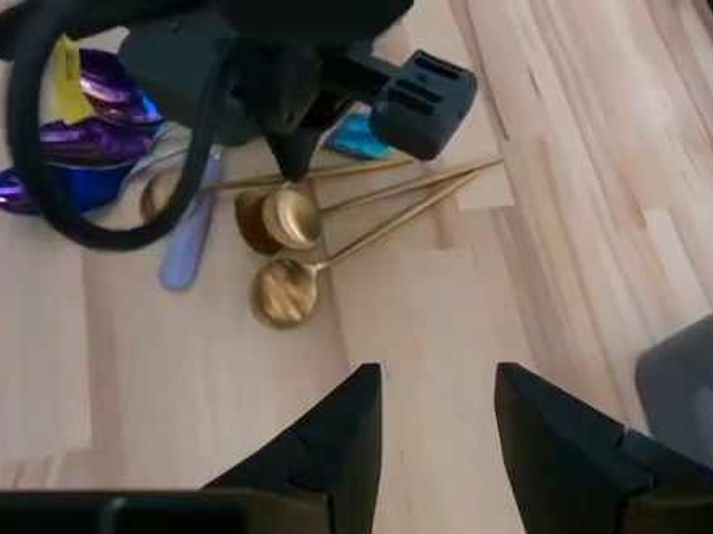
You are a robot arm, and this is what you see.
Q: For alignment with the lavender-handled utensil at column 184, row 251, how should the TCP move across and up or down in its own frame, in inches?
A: 5 in to the left and 1 in down.
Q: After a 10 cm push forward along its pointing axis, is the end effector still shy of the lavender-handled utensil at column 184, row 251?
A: Yes.
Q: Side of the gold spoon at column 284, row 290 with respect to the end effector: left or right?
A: Left.
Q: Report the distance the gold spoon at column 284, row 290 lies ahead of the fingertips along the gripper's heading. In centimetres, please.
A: Approximately 19 cm.
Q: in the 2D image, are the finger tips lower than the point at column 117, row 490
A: No.
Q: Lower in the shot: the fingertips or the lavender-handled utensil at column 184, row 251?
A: The fingertips.
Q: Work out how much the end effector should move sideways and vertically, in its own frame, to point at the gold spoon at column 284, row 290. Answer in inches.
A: 3 in to the left and 2 in down.
